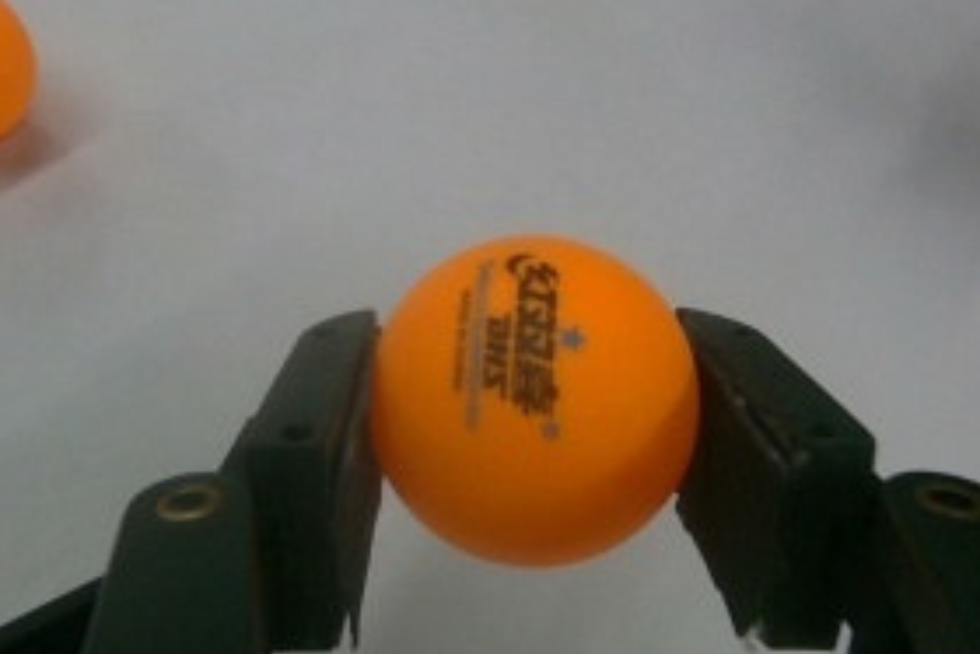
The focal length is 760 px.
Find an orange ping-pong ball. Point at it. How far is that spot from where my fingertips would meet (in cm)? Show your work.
Where the fingertips would meet: at (516, 376), depth ≈ 11.4 cm
Orange ping-pong ball: at (537, 379), depth ≈ 6.6 cm
Forward = object depth − fingertip depth = 6.6 − 11.4 = -4.8 cm
Right of the fingertips ≈ -0.2 cm
Down from the fingertips ≈ -0.3 cm
Straight-line distance = √(forward² + right² + down²) = √((-4.8)² + (-0.2)² + (-0.3)²) = 4.8 cm
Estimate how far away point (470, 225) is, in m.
0.21
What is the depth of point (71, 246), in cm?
17.9
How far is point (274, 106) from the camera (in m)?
0.22
